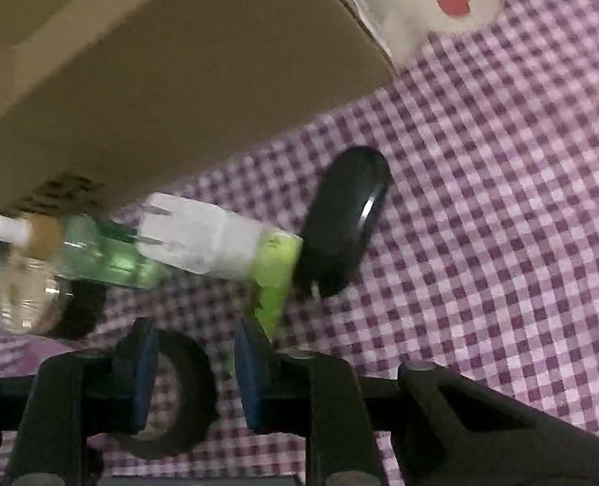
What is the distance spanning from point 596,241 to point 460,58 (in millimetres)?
96

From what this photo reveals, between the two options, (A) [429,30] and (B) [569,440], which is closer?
(B) [569,440]

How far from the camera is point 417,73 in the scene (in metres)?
0.227

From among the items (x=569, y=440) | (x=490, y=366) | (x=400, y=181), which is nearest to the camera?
(x=569, y=440)

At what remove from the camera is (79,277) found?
0.237 meters

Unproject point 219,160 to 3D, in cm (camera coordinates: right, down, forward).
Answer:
(-4.0, -4.1, 26.8)

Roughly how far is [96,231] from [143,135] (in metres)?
0.050

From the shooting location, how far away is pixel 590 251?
7.04 inches

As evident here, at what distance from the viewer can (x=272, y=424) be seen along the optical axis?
9.5cm

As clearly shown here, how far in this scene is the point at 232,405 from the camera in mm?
238

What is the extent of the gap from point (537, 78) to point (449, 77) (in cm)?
3.9

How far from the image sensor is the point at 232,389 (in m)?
0.241

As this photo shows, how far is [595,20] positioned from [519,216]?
0.090m

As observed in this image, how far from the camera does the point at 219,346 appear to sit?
0.248 metres

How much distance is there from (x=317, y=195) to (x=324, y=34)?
68 millimetres

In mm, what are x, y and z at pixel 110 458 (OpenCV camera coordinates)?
(-94, 115, 257)

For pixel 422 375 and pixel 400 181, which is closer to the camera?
pixel 422 375

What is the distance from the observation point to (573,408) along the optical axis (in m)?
0.170

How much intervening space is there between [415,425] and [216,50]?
0.151 metres

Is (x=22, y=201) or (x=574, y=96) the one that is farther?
(x=22, y=201)

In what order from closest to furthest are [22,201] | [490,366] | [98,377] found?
[98,377], [490,366], [22,201]

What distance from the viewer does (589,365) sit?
0.562 ft

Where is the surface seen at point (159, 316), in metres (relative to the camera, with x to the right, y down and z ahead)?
(-0.070, 0.038, 0.269)
